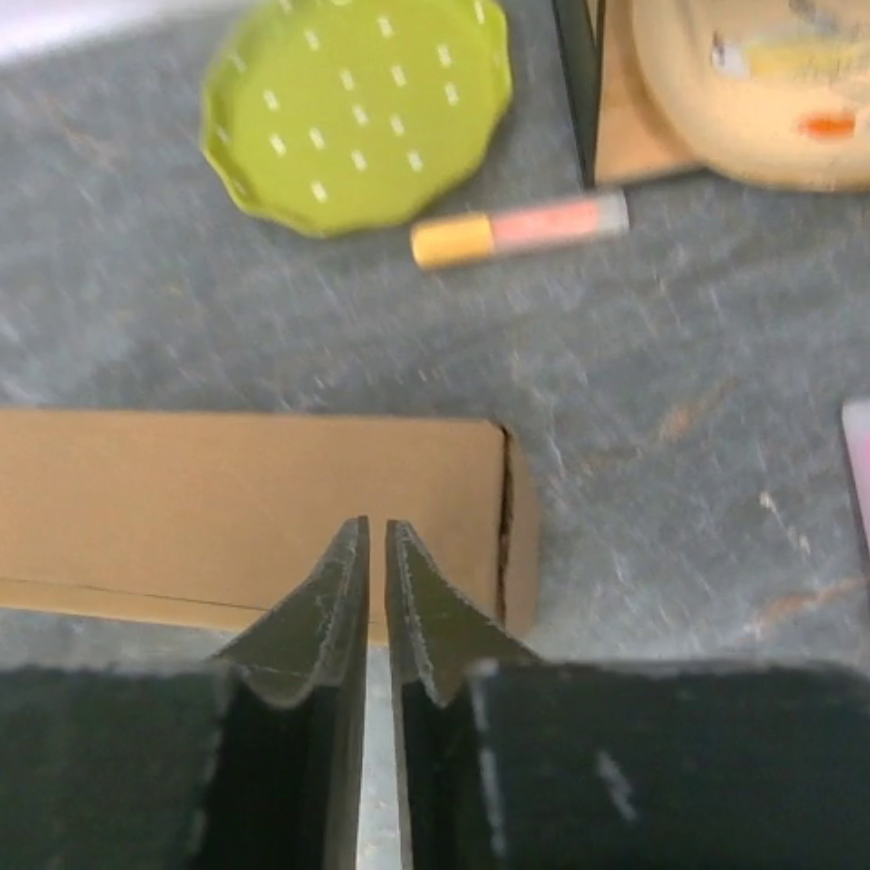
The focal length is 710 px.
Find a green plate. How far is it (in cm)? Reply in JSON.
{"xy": [350, 109], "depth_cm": 43.8}
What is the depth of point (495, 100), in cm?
40.7
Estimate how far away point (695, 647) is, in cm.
33.4
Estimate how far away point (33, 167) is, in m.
0.503
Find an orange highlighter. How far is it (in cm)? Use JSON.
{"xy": [472, 236], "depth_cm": 39.1}
